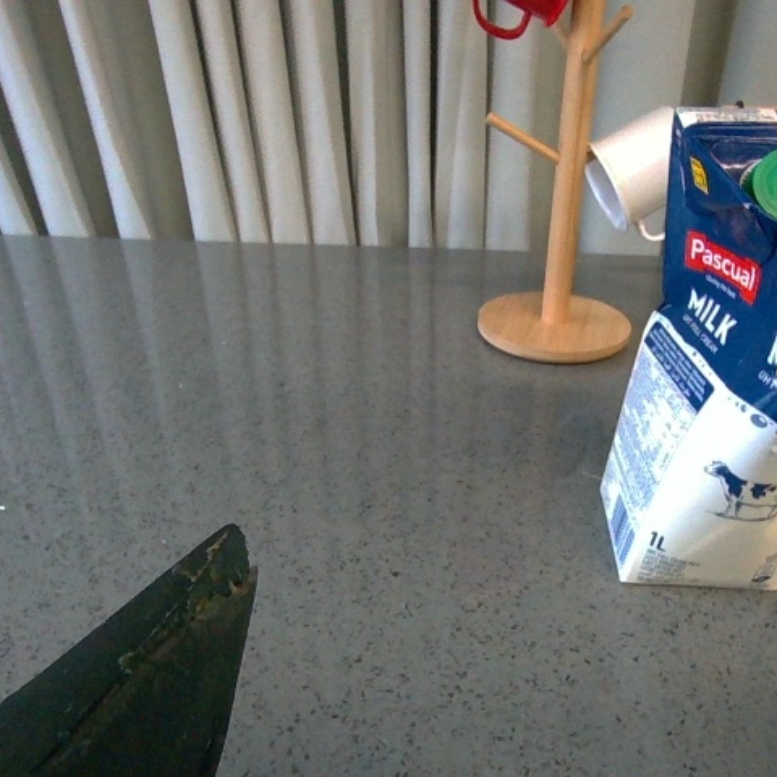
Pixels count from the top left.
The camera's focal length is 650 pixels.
- How far ahead along the tool axis is the wooden mug tree located at (552, 324) from the TCP?
1: 1078 millimeters
2: 667 millimeters
3: 413 millimeters
- 3
- How far ahead along the tool axis is the small white cup located at (628, 170) from the TCP?
1: 557 millimeters
2: 1113 millimeters
3: 394 millimeters
4: 787 millimeters
- 3
- Find the left/right offset of the small white cup located at (628, 170) relative to the tips of the gripper.
1: 117 millimeters left
2: 117 millimeters right
- 2
- can u tell if the wooden mug tree located at (552, 324) is left or right of gripper
1: left
2: right
- 2
